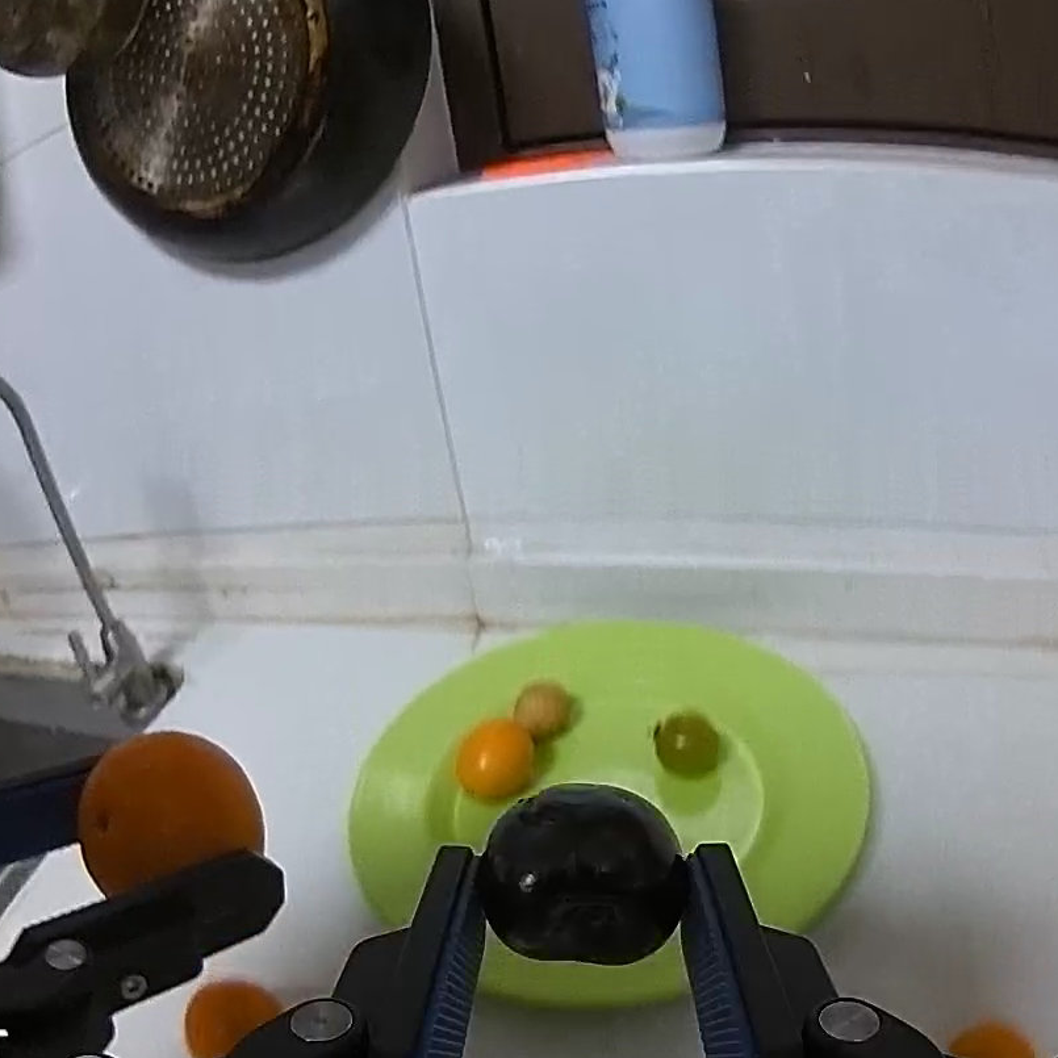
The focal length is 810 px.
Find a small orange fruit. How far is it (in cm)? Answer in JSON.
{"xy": [164, 799], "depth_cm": 13.7}
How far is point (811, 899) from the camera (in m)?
0.272
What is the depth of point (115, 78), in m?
0.283
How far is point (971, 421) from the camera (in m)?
0.351
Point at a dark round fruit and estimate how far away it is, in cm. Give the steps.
Location: (581, 864)
Edge pixels: (481, 870), (685, 879)
Size in pixels = √((685 - 481)² + (879 - 870)²) = 204 px
Physical size ≈ 3.0 cm
Distance from the camera = focal length · physical size / size in pixels = 810 · 3.0 / 204 = 11.9 cm
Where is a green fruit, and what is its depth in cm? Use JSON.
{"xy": [684, 740], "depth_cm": 33.9}
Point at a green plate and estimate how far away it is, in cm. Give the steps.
Location: (785, 793)
Edge pixels: (360, 770), (867, 778)
Size in pixels = √((867 - 360)² + (778 - 770)²) = 507 px
Physical size ≈ 22.0 cm
Distance from the camera = focal length · physical size / size in pixels = 810 · 22.0 / 507 = 35.1 cm
